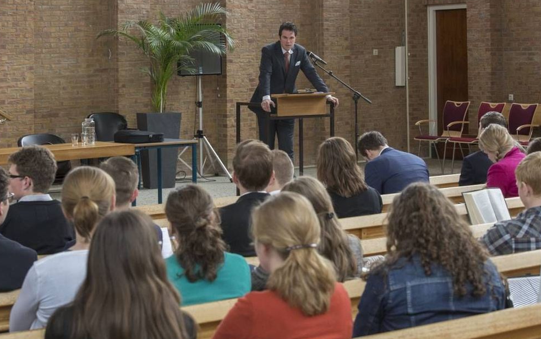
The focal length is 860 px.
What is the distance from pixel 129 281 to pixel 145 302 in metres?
0.07

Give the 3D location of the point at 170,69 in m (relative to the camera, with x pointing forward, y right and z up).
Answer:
(11.90, -1.38, 1.38)

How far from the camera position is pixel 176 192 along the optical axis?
3.19m

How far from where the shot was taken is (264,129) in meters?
9.41

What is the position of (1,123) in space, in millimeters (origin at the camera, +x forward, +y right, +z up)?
(10944, -3425, 583)

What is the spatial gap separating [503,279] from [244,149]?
1766mm

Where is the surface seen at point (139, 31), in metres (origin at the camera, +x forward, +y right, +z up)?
(11.91, -1.82, 1.91)

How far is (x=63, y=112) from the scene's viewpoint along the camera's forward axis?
11730 mm

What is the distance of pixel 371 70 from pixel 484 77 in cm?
189

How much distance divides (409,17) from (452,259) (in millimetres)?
12266

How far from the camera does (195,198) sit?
10.2 ft

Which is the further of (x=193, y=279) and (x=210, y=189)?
(x=210, y=189)

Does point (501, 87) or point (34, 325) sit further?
point (501, 87)

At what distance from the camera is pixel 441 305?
2.75m

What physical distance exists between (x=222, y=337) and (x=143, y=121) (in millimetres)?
9228

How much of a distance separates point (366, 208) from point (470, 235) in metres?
2.13

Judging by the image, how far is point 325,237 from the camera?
3.26 m

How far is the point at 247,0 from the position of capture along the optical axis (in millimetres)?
12805

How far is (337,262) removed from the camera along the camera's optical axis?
3.30 metres

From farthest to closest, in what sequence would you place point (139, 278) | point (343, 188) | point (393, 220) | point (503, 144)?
point (503, 144), point (343, 188), point (393, 220), point (139, 278)

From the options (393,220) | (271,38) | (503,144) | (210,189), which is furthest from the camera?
(271,38)

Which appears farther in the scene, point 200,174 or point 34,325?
point 200,174

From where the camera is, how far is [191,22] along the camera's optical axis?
468 inches
